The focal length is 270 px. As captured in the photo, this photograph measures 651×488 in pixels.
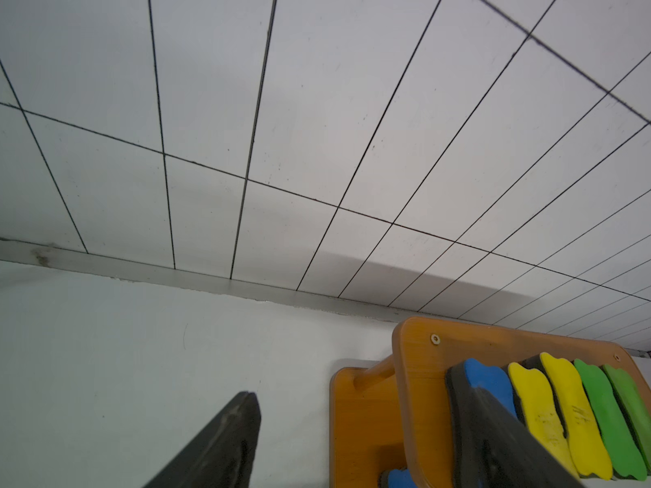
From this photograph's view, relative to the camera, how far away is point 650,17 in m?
0.140

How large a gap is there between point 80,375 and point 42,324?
52 mm

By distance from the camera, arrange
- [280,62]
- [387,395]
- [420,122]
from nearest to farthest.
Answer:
1. [280,62]
2. [420,122]
3. [387,395]

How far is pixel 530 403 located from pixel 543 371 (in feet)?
0.114

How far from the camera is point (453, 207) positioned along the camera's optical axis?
247mm

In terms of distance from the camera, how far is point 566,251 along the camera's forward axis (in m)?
0.292

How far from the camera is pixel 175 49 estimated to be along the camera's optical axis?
0.166 meters

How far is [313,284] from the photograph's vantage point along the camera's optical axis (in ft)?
1.098

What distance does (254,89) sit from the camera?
0.180 metres

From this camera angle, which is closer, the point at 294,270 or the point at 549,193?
the point at 549,193

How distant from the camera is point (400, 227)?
26.6cm

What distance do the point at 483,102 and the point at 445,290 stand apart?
229 mm

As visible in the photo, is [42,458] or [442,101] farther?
[42,458]

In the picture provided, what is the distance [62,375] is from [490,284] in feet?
1.417

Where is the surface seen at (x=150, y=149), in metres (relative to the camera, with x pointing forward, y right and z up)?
(0.213, -0.124, 0.064)

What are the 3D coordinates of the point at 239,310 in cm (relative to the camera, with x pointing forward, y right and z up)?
(30.5, -8.9, -6.7)

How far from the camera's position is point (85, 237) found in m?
0.276
